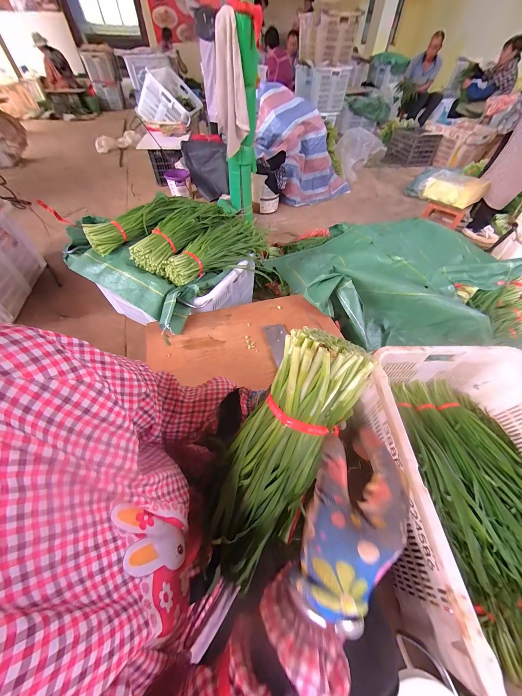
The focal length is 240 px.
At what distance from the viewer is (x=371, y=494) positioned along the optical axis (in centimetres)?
19.7

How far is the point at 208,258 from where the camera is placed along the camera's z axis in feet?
2.636

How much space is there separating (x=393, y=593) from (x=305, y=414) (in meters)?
0.729

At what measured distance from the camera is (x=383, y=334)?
93.6 centimetres

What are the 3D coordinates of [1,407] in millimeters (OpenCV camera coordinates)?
(-164, 38, 150)

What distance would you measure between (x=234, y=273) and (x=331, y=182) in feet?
6.154

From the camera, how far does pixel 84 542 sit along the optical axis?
0.187 metres

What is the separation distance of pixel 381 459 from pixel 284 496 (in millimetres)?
125

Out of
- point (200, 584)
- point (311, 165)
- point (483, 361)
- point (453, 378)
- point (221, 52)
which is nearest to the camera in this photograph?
point (200, 584)

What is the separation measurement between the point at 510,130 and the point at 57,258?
2.655 metres

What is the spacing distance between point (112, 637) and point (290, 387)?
21.3 cm

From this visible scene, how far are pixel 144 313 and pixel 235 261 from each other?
19.74 inches

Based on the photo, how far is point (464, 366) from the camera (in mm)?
742

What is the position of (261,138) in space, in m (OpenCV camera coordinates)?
(0.001, -1.532, 1.730)

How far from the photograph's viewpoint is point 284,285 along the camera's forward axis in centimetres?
121.4

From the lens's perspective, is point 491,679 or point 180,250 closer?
point 491,679

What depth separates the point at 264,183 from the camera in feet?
5.241

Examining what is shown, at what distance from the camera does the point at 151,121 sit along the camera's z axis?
1.891m

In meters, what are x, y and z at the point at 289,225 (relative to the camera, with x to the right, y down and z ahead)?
(0.210, -0.920, 1.772)

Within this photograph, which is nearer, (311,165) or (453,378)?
(453,378)

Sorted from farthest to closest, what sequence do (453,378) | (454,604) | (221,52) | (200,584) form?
1. (221,52)
2. (453,378)
3. (454,604)
4. (200,584)

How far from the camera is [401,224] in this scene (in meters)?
1.447

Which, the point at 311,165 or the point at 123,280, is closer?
the point at 123,280
